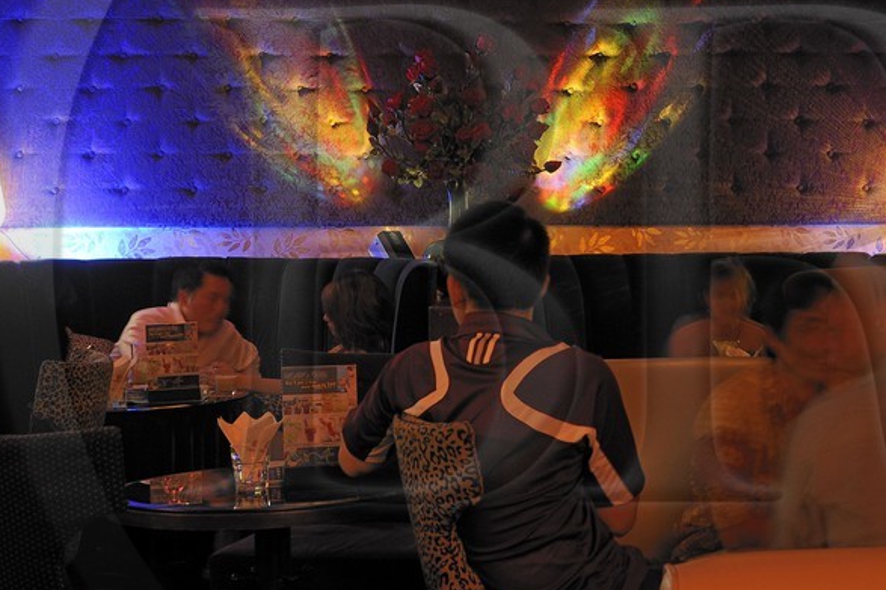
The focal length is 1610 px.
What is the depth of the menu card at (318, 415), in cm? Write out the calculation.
Opposite edges: (318, 364), (318, 463)
Actual span ≈ 24.2 cm
Span in pixels = 463 - 364 = 99 px
Depth = focal length · actual span / span in pixels = 1610 · 24.2 / 99 = 393.6 cm
